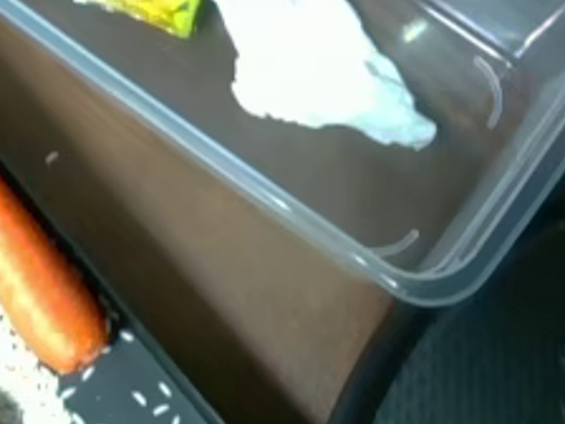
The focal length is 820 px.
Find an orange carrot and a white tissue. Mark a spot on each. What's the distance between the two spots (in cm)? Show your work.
Orange carrot: at (51, 309), depth: about 30.4 cm
White tissue: at (316, 79), depth: about 31.2 cm
Difference in the image plane: about 13.1 cm
Depth difference = 31.2 - 30.4 = 0.8 cm
Straight-line distance = sqrt(difference in the image plane^2 + depth difference^2) = sqrt(13.1^2 + 0.8^2) = 13.1 cm
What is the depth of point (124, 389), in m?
0.313
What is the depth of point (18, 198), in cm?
32.4
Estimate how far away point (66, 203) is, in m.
0.341
